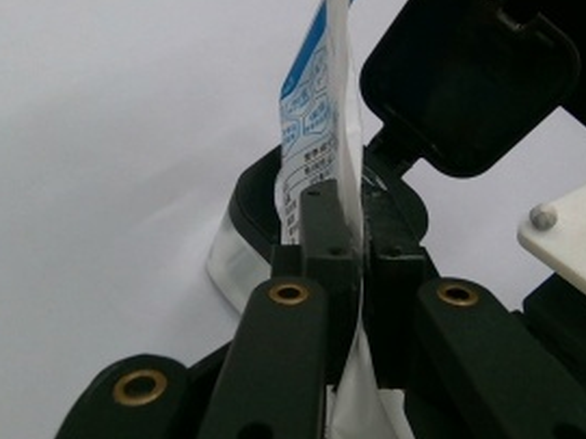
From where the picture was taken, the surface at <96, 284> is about 233 millimetres away.
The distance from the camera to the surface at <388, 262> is 84 millimetres.
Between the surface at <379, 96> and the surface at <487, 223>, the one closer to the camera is the surface at <379, 96>.
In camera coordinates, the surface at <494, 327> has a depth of 66 millimetres.
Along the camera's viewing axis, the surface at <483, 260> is 321 millimetres out.
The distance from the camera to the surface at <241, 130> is 310 millimetres.
